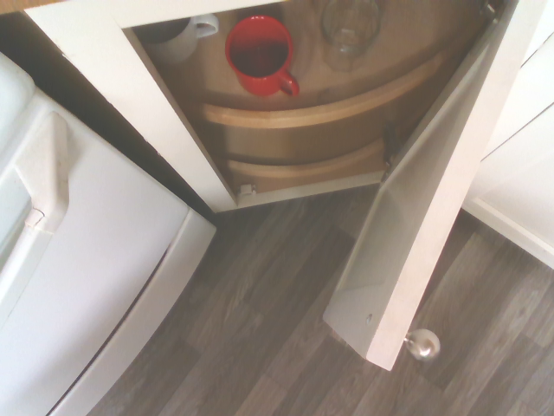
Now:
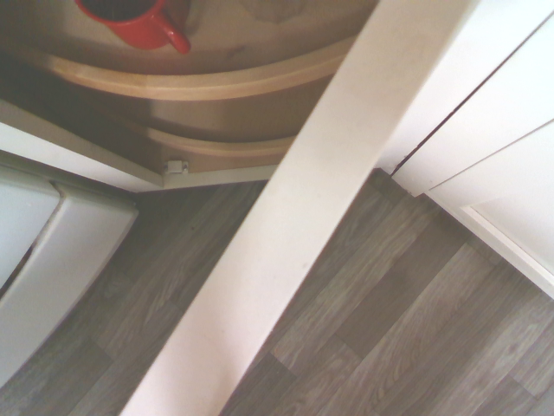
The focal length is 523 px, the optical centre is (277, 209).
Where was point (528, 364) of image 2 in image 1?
[535, 323]
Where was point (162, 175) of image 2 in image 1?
[236, 196]
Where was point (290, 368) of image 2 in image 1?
[347, 346]
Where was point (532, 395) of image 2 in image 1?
[542, 347]
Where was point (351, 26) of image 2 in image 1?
[398, 70]
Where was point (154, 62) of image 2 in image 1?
[269, 104]
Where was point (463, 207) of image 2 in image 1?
[473, 199]
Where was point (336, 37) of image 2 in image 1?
[389, 78]
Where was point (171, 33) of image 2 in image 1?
[290, 82]
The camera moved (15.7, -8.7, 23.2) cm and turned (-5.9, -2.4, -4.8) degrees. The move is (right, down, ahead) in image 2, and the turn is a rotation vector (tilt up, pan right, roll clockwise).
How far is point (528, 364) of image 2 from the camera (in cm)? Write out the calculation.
Same point in image 1: (535, 323)
Lens distortion: small
Corrected for the turn = (535, 323) rotated by (5.9, 2.4, 4.8) degrees = (549, 291)
Shift in y = 291 − 364 = -73 px
Pixels from centre = 291 − 209 = 82 px
Depth = (focal length × move down − pixels from centre × move ahead) / shift = (523 × (-8.7) − 82 × 23.2) / (-73) = (-4550.1 − 1902.4) / (-73) = -6452.5 / (-73) = 88.4 cm
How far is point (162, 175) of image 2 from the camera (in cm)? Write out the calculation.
Same point in image 1: (236, 196)
Lens distortion: small
Corrected for the turn = (236, 196) rotated by (5.9, 2.4, 4.8) degrees = (261, 139)
Shift in x = 261 − 162 = 99 px
Pixels from centre = 261 − 277 = -16 px
Depth = (focal length × move right − pixels from centre × move ahead) / shift = (523 × 15.7 − (-16) × 23.2) / 99 = (8211.1 − (-371.2)) / 99 = 8582.3 / 99 = 86.7 cm
